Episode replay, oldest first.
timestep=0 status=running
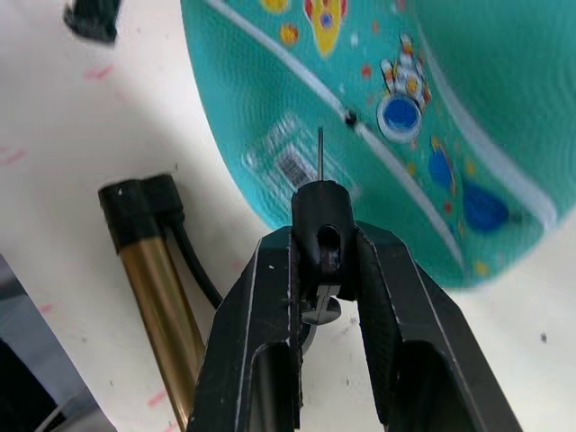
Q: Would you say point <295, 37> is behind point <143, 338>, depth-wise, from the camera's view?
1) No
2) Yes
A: 1)
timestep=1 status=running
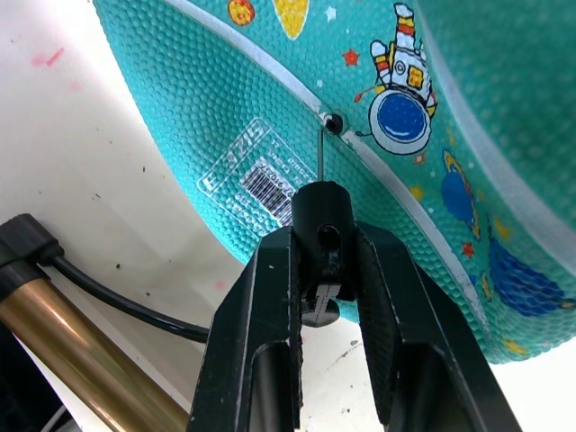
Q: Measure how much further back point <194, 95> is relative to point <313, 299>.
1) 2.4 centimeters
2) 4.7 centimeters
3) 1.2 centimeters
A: 1)
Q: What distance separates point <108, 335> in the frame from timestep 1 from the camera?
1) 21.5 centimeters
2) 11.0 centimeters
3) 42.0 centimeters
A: 1)
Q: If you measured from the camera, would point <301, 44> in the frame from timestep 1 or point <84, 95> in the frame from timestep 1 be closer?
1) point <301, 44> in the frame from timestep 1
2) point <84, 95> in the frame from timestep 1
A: 1)
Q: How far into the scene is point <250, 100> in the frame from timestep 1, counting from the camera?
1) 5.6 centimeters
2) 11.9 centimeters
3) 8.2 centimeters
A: 2)
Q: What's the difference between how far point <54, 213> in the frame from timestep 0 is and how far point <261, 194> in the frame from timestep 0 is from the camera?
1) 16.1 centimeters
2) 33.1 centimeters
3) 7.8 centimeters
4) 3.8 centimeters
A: 3)
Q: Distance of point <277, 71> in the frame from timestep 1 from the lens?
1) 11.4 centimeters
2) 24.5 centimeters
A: 1)
